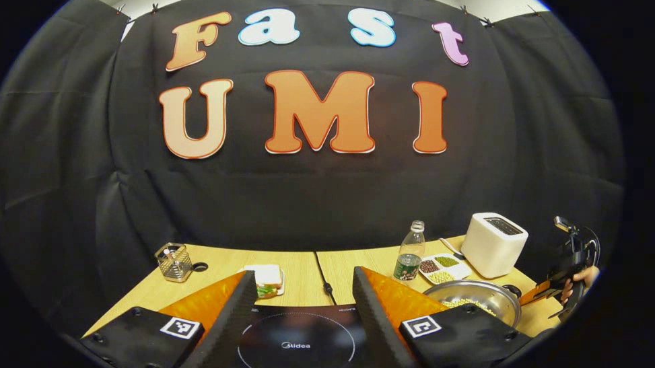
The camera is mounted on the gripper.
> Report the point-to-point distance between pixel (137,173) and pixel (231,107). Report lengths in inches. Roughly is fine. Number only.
19
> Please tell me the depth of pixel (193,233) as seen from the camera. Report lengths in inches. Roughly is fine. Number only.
29
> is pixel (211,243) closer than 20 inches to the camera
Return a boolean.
false
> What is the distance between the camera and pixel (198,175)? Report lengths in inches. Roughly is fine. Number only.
26
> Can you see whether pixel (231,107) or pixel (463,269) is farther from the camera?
pixel (231,107)
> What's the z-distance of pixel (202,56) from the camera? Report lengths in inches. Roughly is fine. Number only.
23
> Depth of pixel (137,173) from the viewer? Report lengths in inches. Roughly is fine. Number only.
24
